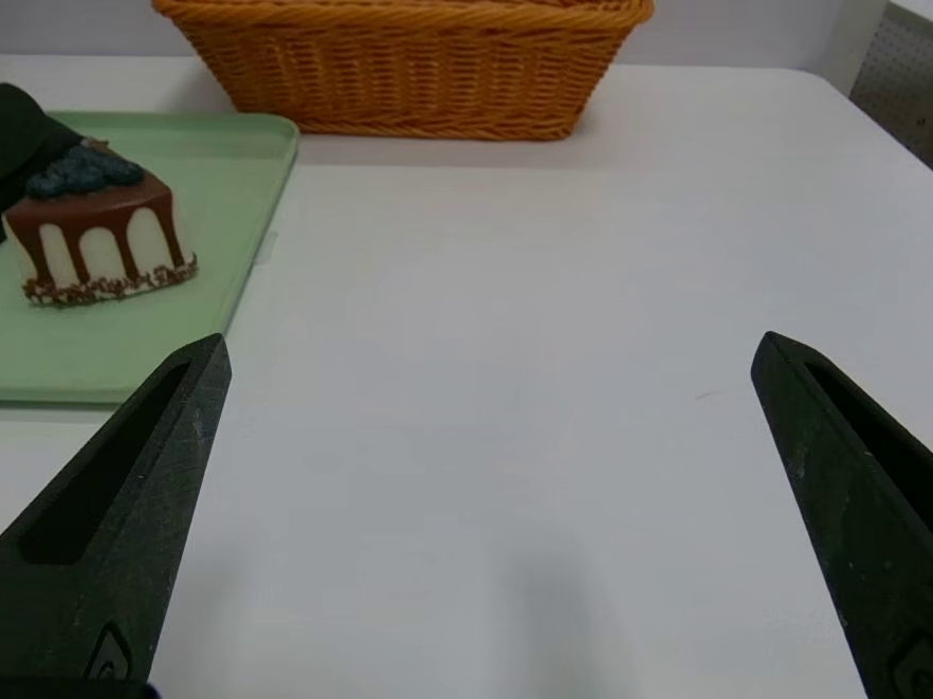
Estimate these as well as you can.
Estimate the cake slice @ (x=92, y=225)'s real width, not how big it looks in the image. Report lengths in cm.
6.7 cm
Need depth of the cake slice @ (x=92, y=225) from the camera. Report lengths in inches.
11.4 in
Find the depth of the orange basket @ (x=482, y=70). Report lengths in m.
0.407 m
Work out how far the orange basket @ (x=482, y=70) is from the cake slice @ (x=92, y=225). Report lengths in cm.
24.2 cm
